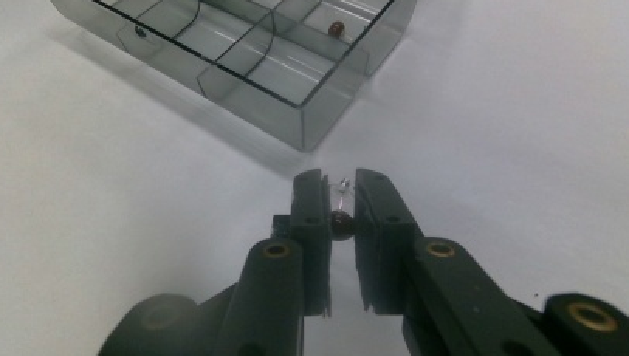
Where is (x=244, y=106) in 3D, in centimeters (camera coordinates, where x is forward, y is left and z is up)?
(15.6, 3.3, 3.4)

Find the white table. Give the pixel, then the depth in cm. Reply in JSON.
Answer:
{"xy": [524, 109], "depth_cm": 18.7}

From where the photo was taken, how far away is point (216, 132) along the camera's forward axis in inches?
7.04

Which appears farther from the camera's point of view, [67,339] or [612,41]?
[612,41]

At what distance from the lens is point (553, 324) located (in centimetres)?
5.5

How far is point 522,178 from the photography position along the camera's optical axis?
16.7 centimetres

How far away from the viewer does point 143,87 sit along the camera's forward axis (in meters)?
0.193

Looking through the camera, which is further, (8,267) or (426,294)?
(8,267)

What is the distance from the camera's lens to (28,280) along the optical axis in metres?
0.144

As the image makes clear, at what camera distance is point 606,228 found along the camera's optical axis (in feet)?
0.510

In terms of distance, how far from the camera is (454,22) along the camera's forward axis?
0.219 metres

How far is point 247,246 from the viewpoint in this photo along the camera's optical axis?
151 millimetres

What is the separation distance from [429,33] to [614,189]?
0.432ft

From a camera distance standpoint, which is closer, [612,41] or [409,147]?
[409,147]

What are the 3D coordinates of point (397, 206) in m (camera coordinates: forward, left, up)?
(0.082, -0.020, -0.007)

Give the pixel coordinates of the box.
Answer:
(236,62)

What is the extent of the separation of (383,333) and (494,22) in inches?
8.08

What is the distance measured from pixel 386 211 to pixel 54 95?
0.208 metres

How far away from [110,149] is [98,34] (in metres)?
0.075
